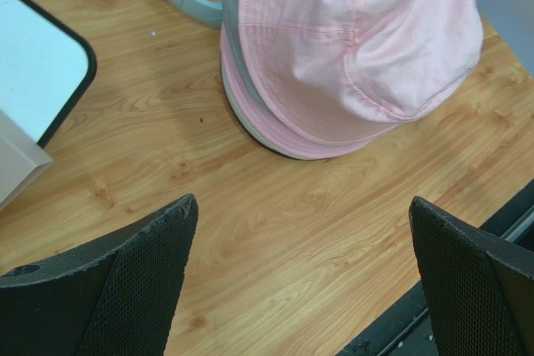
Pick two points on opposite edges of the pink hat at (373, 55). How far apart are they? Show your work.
Physical size ~ 26.0 cm
Endpoints: (222, 55), (478, 55)
Size in pixels = 478 - 222 = 256 px
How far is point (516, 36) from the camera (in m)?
0.750
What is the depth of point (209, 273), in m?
0.403
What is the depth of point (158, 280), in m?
0.111
